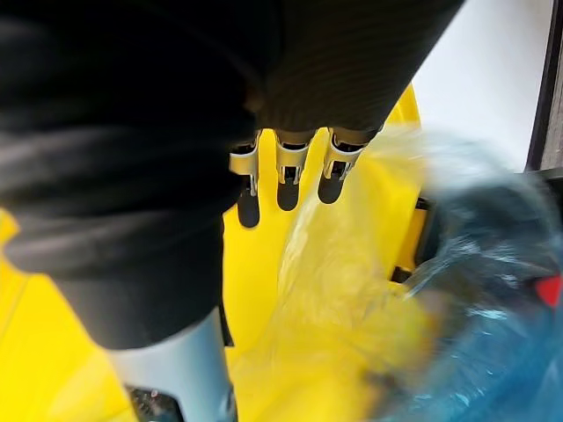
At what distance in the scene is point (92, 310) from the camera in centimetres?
5.7

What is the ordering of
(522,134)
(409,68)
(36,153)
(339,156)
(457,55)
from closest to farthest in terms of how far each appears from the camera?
(36,153)
(409,68)
(339,156)
(457,55)
(522,134)

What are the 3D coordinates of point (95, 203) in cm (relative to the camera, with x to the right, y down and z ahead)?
(-3.2, -0.3, 4.8)

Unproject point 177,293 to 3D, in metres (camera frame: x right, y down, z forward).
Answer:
(-0.022, 0.016, 0.061)

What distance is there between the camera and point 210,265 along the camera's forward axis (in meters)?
0.07

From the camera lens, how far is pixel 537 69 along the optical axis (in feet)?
1.73

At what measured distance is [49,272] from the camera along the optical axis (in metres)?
0.05

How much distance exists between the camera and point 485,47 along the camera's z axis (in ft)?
1.41

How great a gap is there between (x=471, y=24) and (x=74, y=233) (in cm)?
59.7

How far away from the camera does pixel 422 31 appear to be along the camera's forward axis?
2.20 inches

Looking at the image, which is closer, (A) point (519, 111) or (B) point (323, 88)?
(B) point (323, 88)

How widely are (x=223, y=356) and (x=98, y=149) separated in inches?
2.56

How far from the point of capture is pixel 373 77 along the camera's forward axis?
0.222ft

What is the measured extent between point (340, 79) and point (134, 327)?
7.8 cm

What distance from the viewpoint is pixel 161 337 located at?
0.209ft

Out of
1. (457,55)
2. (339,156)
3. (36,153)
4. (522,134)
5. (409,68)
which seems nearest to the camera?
(36,153)

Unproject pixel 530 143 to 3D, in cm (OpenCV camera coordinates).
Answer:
(51.4, -15.5, 52.0)

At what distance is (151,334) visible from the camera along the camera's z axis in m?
0.06

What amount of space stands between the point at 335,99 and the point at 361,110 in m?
0.01

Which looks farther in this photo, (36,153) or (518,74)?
(518,74)

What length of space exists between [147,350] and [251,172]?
0.311 feet

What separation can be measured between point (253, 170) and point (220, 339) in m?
0.09

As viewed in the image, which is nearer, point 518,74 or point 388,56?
point 388,56
